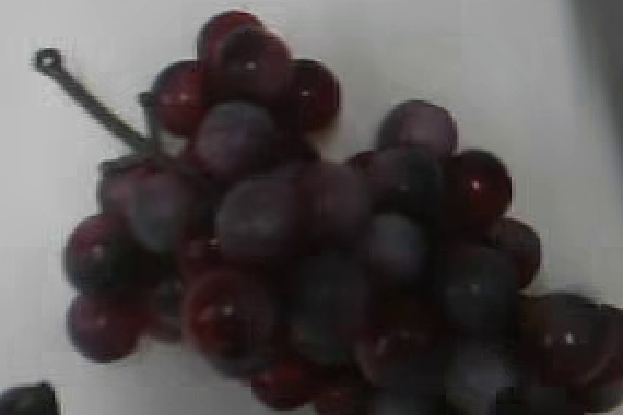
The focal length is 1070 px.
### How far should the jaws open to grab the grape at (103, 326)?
16 millimetres

